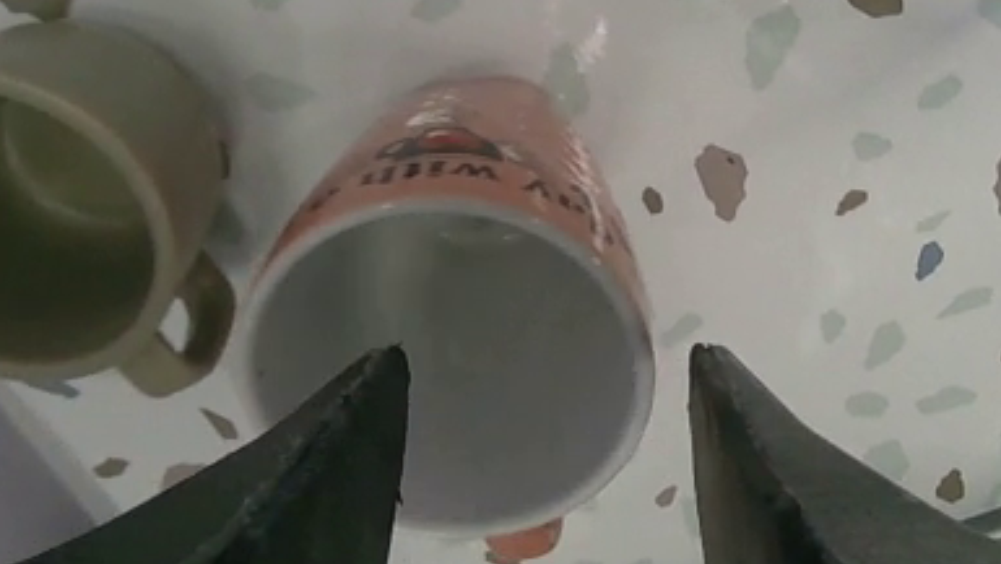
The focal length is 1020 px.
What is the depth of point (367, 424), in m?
0.119
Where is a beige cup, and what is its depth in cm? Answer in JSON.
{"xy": [6, 198], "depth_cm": 23.0}
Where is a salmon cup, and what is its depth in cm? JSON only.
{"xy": [448, 341], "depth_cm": 22.0}
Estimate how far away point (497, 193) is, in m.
0.155
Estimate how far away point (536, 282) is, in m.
0.229
